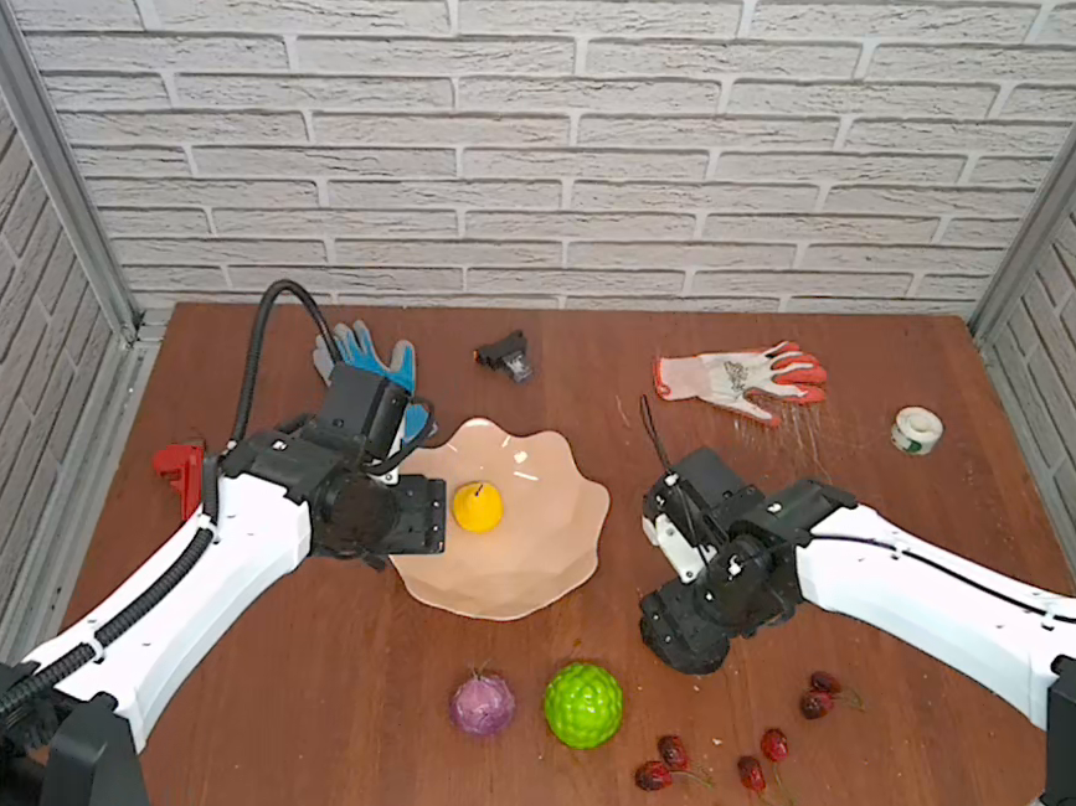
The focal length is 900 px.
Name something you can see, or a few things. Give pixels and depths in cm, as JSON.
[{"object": "green bumpy fake fruit", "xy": [583, 703], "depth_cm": 83.2}, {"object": "red white work glove", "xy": [731, 381], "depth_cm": 117.9}, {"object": "fake cherry pair", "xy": [822, 688], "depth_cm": 89.6}, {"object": "white tape roll", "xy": [915, 428], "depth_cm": 111.0}]
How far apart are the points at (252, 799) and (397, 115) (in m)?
0.747
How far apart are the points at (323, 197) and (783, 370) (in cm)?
63.5
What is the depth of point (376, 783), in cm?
85.1
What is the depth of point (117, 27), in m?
0.959
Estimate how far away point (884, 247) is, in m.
1.207
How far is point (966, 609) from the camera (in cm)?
52.4
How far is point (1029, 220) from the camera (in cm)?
114.8
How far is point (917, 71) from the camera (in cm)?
101.2
